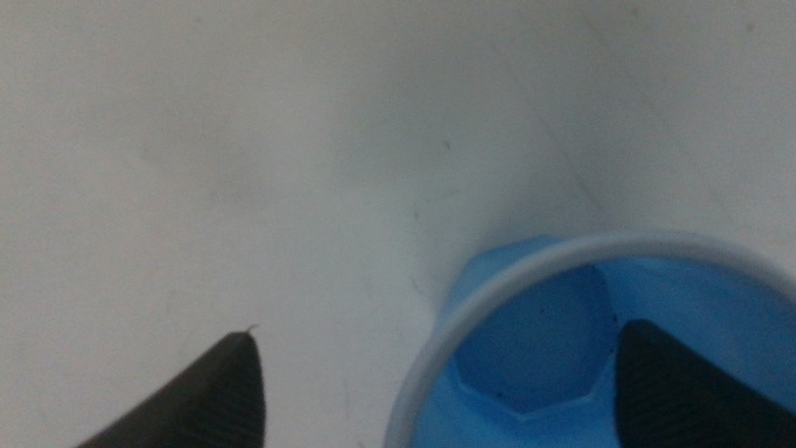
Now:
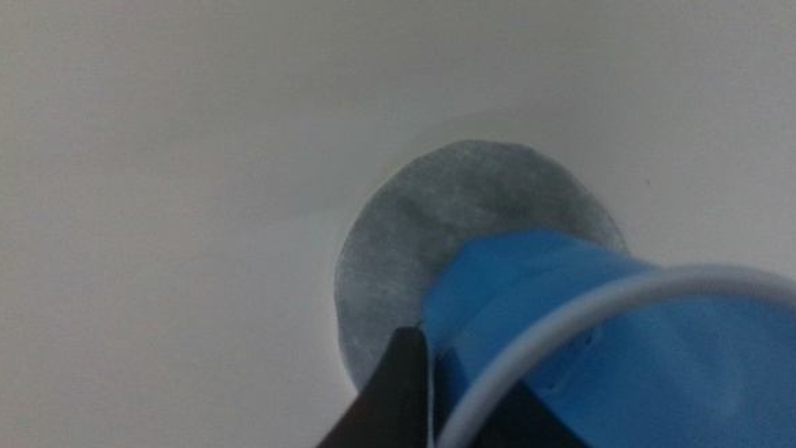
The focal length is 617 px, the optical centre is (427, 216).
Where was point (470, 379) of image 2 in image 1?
on the gripper
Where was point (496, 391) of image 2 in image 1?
on the gripper
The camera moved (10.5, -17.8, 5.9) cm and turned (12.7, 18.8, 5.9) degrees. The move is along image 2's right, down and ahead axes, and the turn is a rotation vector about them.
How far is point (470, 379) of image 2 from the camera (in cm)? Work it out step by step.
Match in image 1: it moves with the camera, so can't triangulate
Estimated depth ~ 9.3 cm
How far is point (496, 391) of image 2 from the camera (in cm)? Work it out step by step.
Match in image 1: it moves with the camera, so can't triangulate
Estimated depth ~ 8.9 cm
